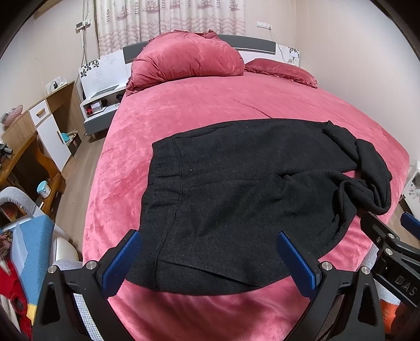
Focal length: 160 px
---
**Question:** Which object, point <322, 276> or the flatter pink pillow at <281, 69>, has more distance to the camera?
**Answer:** The flatter pink pillow at <281, 69> is the farther one.

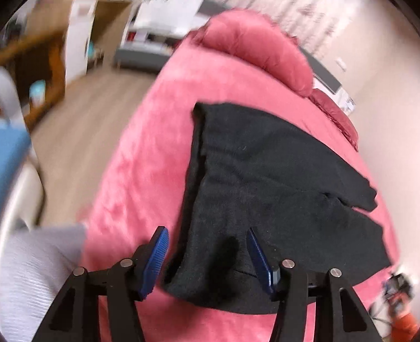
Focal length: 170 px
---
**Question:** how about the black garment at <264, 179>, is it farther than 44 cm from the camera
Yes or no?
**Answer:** No.

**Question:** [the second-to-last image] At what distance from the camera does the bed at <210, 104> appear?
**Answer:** I'd say 57.4 cm.

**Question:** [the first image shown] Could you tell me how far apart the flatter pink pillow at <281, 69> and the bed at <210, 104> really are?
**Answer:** Around 109.5 cm, point to point.

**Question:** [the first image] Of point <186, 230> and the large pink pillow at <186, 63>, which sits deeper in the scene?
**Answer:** The farther one is the large pink pillow at <186, 63>.

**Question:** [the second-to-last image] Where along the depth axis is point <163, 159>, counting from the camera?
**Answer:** Somewhere near 33.0 cm.

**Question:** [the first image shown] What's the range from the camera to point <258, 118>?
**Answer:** The depth is 48.3 cm.

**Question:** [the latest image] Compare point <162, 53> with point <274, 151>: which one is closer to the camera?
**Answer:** It looks like point <274, 151> is nearer.

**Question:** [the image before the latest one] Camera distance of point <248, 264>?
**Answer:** The camera is 18.8 cm from point <248, 264>.

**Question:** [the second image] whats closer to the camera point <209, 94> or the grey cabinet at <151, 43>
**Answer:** The nearer one is point <209, 94>.

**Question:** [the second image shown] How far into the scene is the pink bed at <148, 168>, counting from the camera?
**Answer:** Around 21.9 cm.

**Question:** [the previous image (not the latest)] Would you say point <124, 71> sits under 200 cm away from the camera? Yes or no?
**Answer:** Yes.

